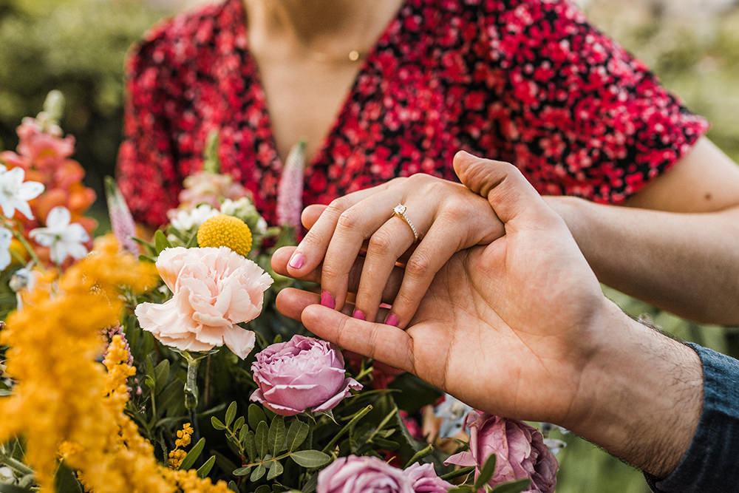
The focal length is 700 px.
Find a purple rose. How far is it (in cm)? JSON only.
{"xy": [300, 377], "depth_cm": 31.0}
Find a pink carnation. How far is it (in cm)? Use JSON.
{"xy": [206, 300], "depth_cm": 31.0}
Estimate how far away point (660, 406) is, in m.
0.342
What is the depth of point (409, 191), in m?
0.392
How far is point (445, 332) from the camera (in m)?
0.373
